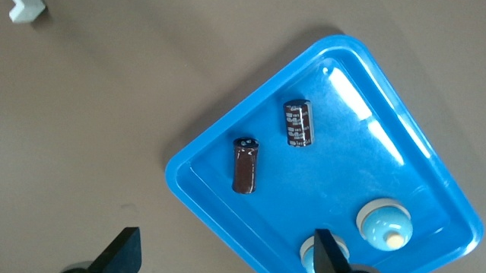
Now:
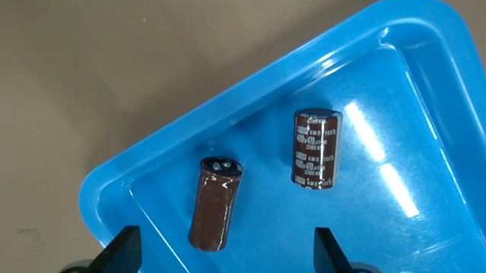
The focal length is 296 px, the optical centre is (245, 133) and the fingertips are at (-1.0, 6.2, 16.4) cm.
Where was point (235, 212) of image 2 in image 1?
[258, 169]
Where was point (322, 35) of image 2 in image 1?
[290, 63]
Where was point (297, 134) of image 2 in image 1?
[286, 117]
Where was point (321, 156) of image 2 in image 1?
[302, 127]
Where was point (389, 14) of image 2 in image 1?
[325, 46]
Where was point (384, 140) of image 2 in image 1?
[339, 111]
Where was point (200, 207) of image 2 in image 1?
[238, 169]
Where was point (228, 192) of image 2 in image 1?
[252, 157]
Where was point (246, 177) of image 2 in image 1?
[261, 147]
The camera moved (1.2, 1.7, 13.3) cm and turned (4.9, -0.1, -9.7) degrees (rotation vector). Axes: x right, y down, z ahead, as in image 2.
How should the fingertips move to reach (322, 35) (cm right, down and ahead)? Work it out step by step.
Match in image 1: (290, 63)
Lens distortion: small
With the camera's turn undone = (290, 63) rotated by (-4.9, 0.1, 9.7) degrees = (299, 98)
Parallax in y = 98 - 35 = 63 px
Pixels from centre = 98 - 133 = -35 px
Depth = (focal length × move down - pixels from centre × move ahead) / parallax = (296 × 1.7 - (-35) × 13.3) / 63 = (503.2 - (-465.5)) / 63 = 968.7 / 63 = 15.4 cm
Right of the camera = (x - centre x) × depth / focal length = (322 - 245) × 15.4 / 296 = 4.0 cm
Down from the camera = (y - centre y) × depth / focal length = (35 - 133) × 15.4 / 296 = -5.1 cm
Offset = (right, down, depth) - fingertips = (4.0, -5.1, 15.4) - (-1.0, 6.2, 16.4) = (5.0, -11.3, -1.0) cm
Would the fingertips close on that exact spot? no
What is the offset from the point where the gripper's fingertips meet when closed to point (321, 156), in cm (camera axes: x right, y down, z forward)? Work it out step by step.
Match in image 1: (302, 127)
Lens distortion: small, but the shift is too small to rely on once the turn is undone
Depth ≈ 17.5 cm
Right of the camera = (x - centre x) × depth / focal length = (321 - 245) × 17.5 / 296 = 4.5 cm
Down from the camera = (y - centre y) × depth / focal length = (156 - 133) × 17.5 / 296 = 1.4 cm
Offset = (right, down, depth) - fingertips = (4.5, 1.4, 17.5) - (-1.0, 6.2, 16.4) = (5.5, -4.8, 1.1) cm
Would the fingertips close on that exact spot? no
